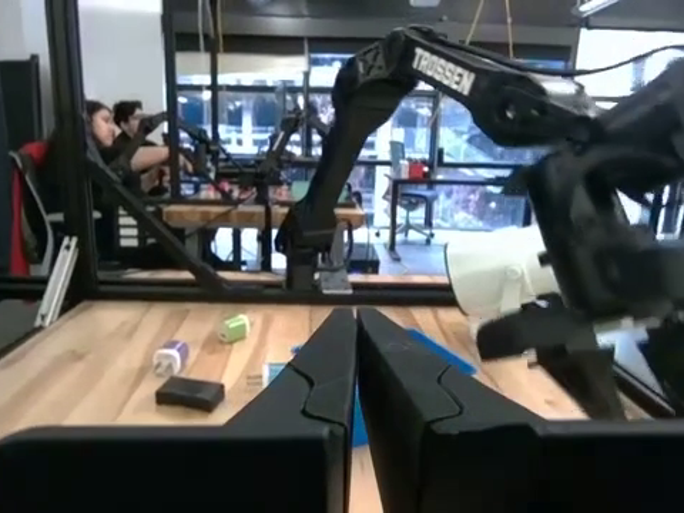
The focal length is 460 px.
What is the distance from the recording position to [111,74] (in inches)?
124.68

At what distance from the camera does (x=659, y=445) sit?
0.120 feet

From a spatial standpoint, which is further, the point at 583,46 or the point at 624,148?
the point at 583,46

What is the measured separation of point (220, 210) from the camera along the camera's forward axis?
1.747m

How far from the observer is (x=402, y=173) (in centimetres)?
422.3

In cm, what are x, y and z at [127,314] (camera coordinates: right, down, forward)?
(-32.8, 8.8, 69.1)

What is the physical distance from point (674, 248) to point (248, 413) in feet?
0.966

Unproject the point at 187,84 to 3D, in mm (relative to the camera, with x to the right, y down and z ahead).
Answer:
(-1204, -1334, 3510)

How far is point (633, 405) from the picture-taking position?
50.7 cm

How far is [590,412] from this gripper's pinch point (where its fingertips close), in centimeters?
26.7

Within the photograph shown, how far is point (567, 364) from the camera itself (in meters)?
0.296

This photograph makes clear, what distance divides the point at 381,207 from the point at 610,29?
2.409m

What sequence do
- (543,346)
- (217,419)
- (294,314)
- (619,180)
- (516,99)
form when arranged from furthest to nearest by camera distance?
(294,314), (217,419), (516,99), (619,180), (543,346)

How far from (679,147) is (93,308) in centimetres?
74.7

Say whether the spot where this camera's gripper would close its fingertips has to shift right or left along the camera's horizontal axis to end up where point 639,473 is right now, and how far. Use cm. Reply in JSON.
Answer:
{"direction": "right", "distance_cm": 1.8}

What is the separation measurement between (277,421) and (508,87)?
0.362 meters

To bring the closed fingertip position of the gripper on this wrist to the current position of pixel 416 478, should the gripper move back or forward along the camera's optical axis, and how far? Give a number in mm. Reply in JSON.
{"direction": "back", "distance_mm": 45}

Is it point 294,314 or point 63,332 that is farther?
point 294,314

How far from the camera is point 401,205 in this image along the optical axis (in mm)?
4249

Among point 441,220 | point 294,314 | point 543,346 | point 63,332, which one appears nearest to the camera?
point 543,346

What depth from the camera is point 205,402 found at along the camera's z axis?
1.495 feet

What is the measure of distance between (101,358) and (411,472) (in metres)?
0.578

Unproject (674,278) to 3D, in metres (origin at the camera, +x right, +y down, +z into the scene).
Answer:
(0.190, 0.013, 0.272)

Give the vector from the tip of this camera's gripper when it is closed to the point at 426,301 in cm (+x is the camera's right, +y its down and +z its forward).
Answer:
(13.6, 5.8, 67.8)

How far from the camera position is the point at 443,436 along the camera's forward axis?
5.6 cm

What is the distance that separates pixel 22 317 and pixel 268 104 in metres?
3.346

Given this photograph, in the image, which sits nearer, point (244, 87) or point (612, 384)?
point (612, 384)
